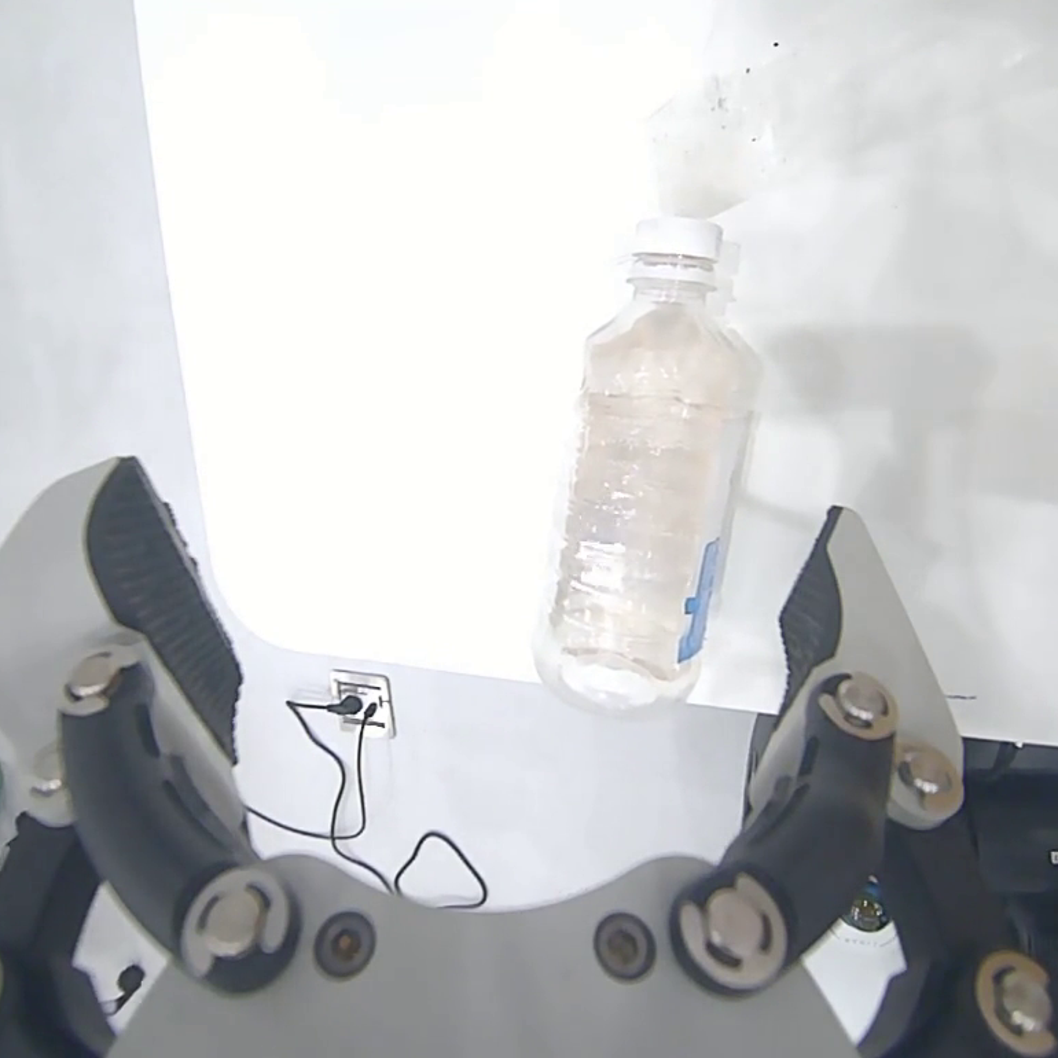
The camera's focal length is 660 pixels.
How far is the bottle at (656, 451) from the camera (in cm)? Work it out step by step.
True span ≈ 18.5 cm
Edges: (613, 710), (696, 218)
Span in pixels = √((696 − 613)² + (710 − 218)²) = 499 px
Distance from the camera = focal length × true span ÷ span in pixels = 660 × 18.5 ÷ 499 = 24.5 cm
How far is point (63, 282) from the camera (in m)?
1.155
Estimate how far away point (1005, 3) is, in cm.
20.3
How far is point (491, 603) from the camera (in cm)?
32.2
